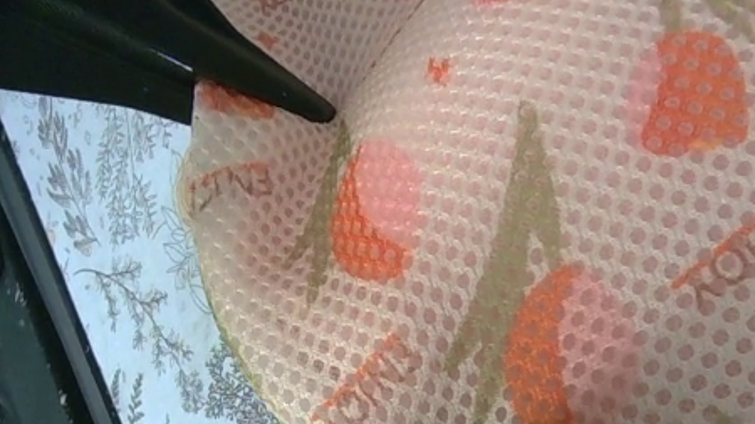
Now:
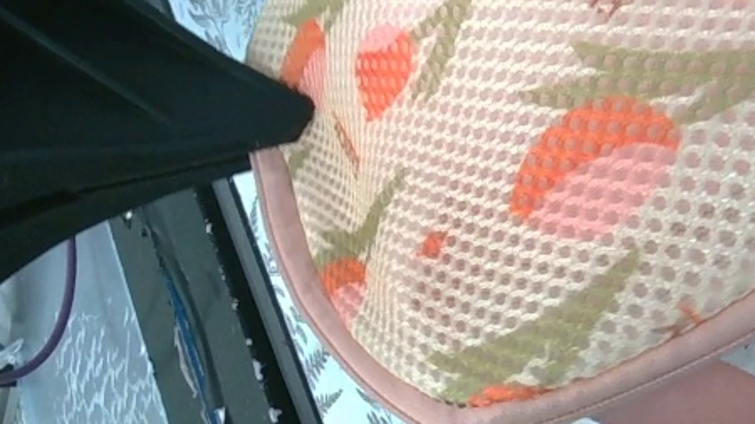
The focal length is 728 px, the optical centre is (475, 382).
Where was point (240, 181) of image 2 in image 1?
[101, 354]
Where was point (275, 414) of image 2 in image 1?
out of view
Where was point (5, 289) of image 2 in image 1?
out of view
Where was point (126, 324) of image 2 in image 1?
out of view
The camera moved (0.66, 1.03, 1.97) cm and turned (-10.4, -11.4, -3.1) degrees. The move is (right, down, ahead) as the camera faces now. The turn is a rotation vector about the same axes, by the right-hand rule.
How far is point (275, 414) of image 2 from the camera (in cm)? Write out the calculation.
In image 1: out of view, so can't triangulate
Depth ≈ 34.7 cm
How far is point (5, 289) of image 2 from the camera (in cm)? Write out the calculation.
In image 1: out of view, so can't triangulate
Depth ≈ 69.7 cm
